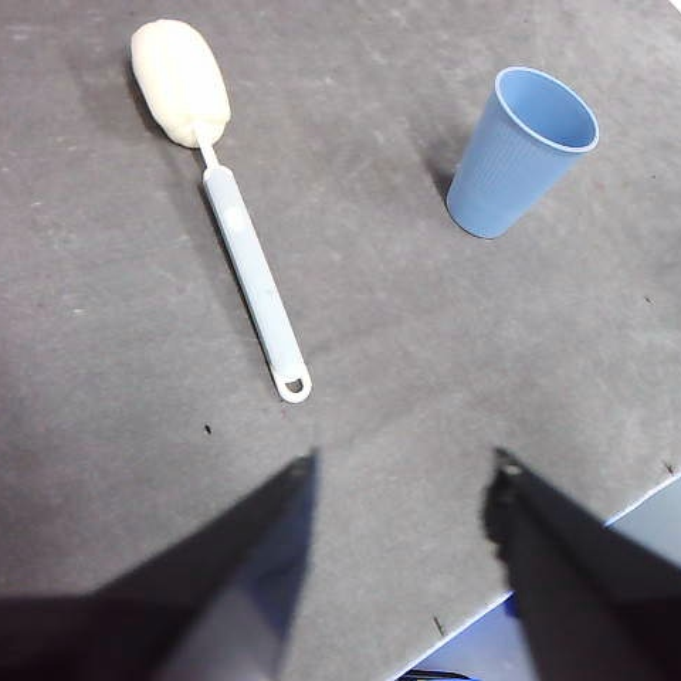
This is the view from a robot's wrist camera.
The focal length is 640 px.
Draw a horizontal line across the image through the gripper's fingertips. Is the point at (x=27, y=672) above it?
No.
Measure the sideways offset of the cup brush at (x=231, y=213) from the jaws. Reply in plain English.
The left/right gap between the gripper fingers and the cup brush at (x=231, y=213) measures 11cm left.
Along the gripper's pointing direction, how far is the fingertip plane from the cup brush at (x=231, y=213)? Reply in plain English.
The forward offset of the cup brush at (x=231, y=213) from the gripper's fingertips along the approach axis is 30cm.
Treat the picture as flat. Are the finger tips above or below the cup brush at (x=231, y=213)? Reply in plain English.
In the picture, the finger tips are below the cup brush at (x=231, y=213).
